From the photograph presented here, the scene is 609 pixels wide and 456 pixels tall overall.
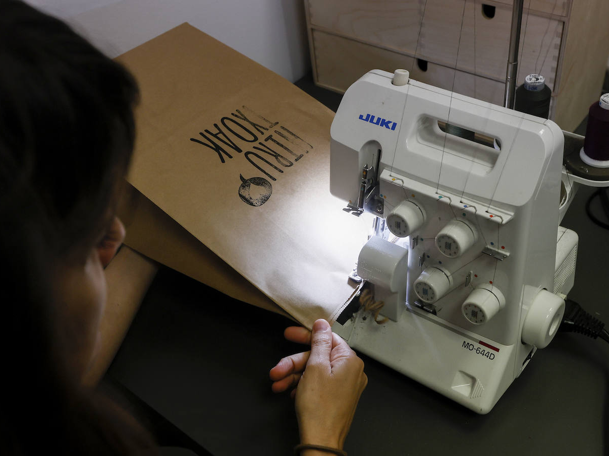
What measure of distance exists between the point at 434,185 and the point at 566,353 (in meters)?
0.38

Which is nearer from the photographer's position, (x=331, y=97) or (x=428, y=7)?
(x=428, y=7)

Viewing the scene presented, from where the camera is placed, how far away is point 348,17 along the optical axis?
1.39 metres

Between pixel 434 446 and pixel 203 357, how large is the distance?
1.20 ft

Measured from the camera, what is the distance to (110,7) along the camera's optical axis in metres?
1.17

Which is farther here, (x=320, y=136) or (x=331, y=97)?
(x=331, y=97)

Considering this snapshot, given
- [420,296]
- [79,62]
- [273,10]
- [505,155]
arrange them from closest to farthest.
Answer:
1. [79,62]
2. [505,155]
3. [420,296]
4. [273,10]

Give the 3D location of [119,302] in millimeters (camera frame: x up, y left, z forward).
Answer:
(-120, 298, 890)

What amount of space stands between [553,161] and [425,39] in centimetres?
77

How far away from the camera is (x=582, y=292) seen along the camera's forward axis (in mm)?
908

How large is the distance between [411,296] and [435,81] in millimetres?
718

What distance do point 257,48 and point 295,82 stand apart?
0.60 ft

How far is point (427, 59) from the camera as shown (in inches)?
51.8

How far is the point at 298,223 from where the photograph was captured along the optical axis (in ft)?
2.87

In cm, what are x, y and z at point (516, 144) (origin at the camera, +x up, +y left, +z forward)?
(9, -23, 60)

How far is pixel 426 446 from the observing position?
29.1 inches

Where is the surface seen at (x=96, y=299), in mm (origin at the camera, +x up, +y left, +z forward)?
(-58, 168, 444)

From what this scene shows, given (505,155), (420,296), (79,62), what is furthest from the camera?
(420,296)

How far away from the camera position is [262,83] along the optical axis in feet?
3.44

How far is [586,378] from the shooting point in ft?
2.60

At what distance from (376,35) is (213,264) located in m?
0.81

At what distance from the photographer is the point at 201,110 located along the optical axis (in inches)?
38.5

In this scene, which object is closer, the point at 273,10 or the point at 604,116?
the point at 604,116
